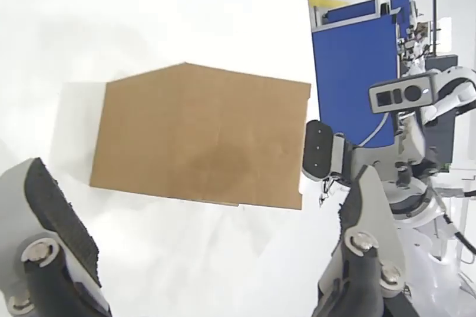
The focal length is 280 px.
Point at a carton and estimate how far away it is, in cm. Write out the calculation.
Location: (201, 135)
Endpoints: (194, 200), (210, 68)
Apparent span = √((210 − 194)² + (200 − 68)²) = 133 px
Actual span ≈ 7.7 cm
Depth = focal length × actual span ÷ apparent span = 280 × 7.7 ÷ 133 = 16.2 cm
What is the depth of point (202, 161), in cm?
16.4
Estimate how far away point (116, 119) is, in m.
0.193
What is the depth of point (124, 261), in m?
0.227
